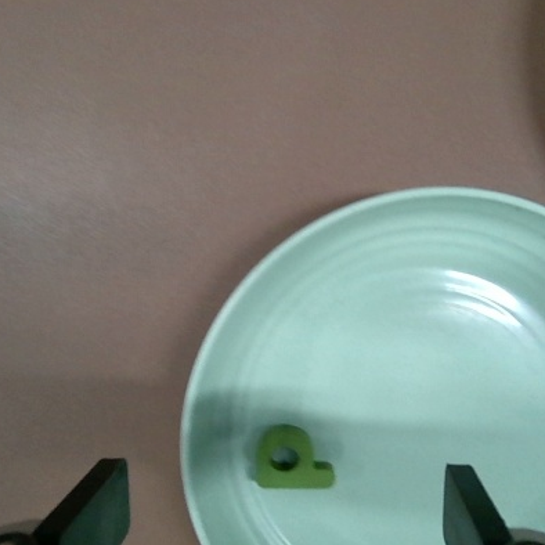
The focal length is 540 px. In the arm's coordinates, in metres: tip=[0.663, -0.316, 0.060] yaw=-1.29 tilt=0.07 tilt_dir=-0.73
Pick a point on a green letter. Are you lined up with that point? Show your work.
Green letter: at (288, 457)
Where the gripper would land: (288, 434)
Gap right in the image ≈ 0.000 m
Gap up in the image ≈ -0.011 m
Image right, in the arm's axes = (cos(yaw), sin(yaw)) = (cos(-1.29), sin(-1.29)) = (0.277, -0.961)
Image up, in the arm's axes = (-sin(yaw), cos(yaw)) = (0.961, 0.277)
Move = gap right × image right + gap up × image up = 0.000 × (0.277, -0.961) + (-0.011) × (0.961, 0.277) = (-0.011, -0.003) m
Goal = tip + move = (0.663, -0.316) + (-0.011, -0.003) = (0.652, -0.319) m
Length of the move = √((-0.011)² + (-0.003)²) = 0.011 m
Lined up (within 0.02 m)? 0.011 < 0.02, so yes
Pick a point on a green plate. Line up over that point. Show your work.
Green plate: at (498, 336)
Where the gripper would land: (288, 434)
Gap right in the image ≈ 0.089 m
Gap up in the image ≈ 0.037 m
Image right, in the arm's axes = (cos(yaw), sin(yaw)) = (cos(-1.29), sin(-1.29)) = (0.277, -0.961)
Image up, in the arm's axes = (-sin(yaw), cos(yaw)) = (0.961, 0.277)
Move = gap right × image right + gap up × image up = 0.089 × (0.277, -0.961) + 0.037 × (0.961, 0.277) = (0.060, -0.075) m
Goal = tip + move = (0.663, -0.316) + (0.060, -0.075) = (0.723, -0.391) m
Length of the move = √(0.060² + (-0.075)²) = 0.096 m
Lined up already (within 0.02 m)? 0.096 ≥ 0.02, so no
